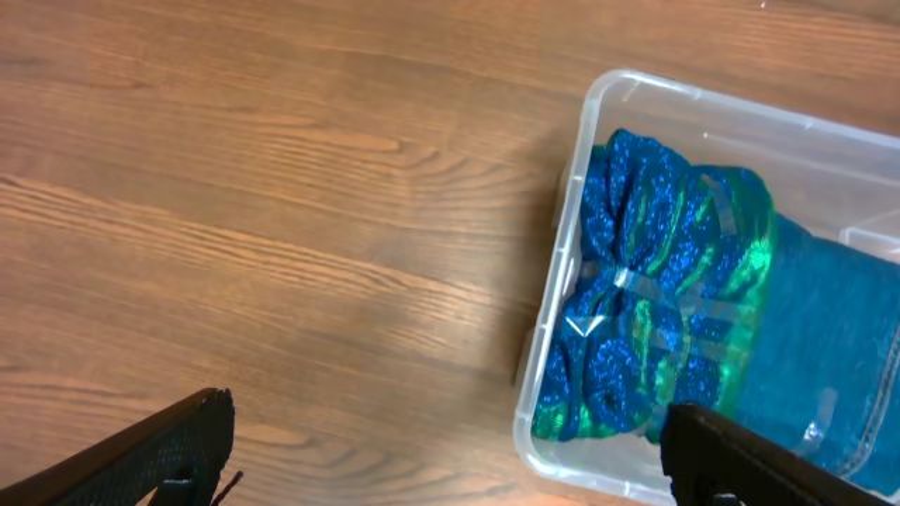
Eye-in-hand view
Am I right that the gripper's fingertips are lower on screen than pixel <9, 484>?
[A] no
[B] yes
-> [A] no
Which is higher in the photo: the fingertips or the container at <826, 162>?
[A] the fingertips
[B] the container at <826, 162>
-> [B] the container at <826, 162>
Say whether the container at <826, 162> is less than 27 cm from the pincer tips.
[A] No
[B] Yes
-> [A] No
